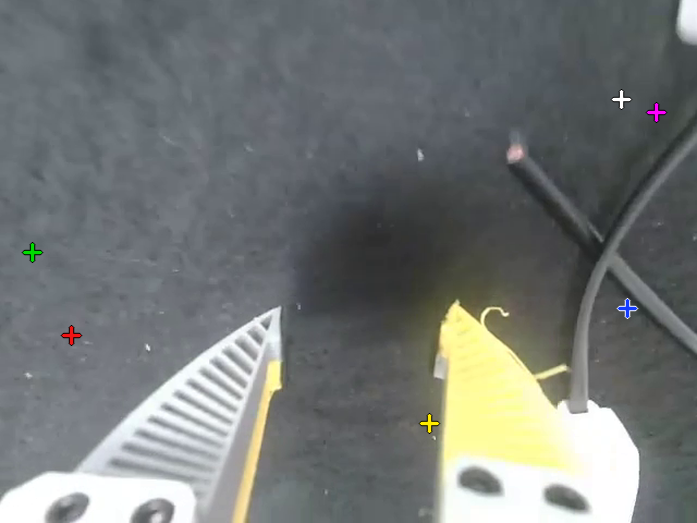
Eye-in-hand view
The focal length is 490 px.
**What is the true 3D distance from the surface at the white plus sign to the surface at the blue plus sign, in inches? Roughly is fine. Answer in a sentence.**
It comes to 2 inches.

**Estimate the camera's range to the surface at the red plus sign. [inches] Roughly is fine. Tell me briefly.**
5 inches from the camera.

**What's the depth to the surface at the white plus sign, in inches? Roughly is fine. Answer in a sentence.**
I'd say 4 inches.

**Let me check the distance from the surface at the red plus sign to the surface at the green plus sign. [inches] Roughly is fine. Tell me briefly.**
approx 1 inch

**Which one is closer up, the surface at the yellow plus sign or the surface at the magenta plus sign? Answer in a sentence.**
The nearer one is the surface at the magenta plus sign.

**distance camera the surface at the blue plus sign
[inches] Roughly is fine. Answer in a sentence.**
The surface at the blue plus sign sits about 5 inches away.

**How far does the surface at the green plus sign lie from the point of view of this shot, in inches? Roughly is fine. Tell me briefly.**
Somewhere near 5 inches.

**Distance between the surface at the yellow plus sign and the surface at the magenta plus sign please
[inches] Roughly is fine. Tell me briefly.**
Looks like 4 inches.

